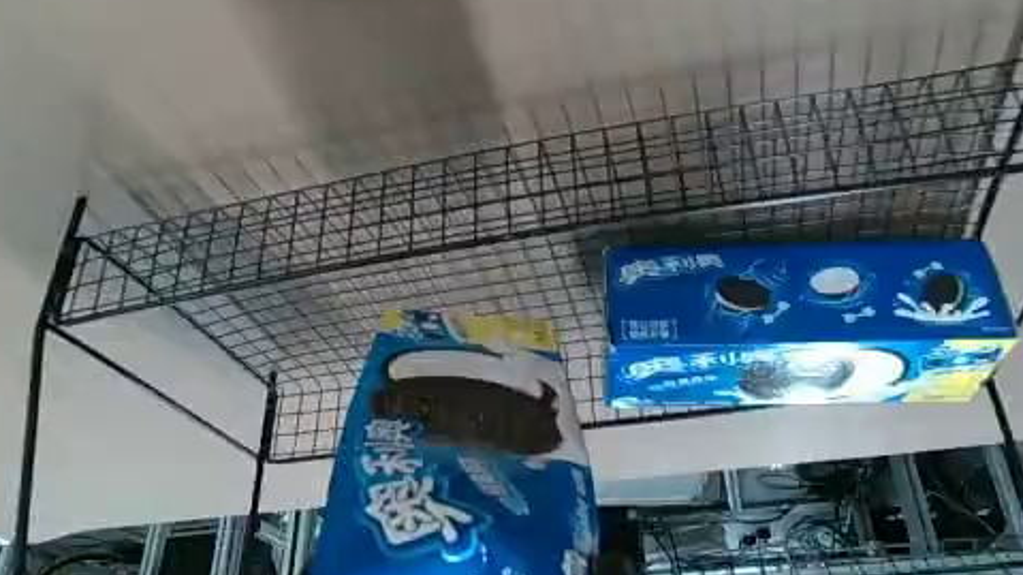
[request] For my lab report, what is the width of the blue box? Answer in centimeters. Leave out the unit.
[reply] 7.6
[request] Report the longest visible dimension of the blue box. Answer in centimeters. Leave out the unit.
[reply] 17.1
[request] Hey, which is nearer the camera, the blue box or the blue snack packet?
[reply] blue snack packet
[request] How far away from the viewer does the shelves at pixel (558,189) sit? Answer in centimeters. Leave out the unit.
[reply] 35.6
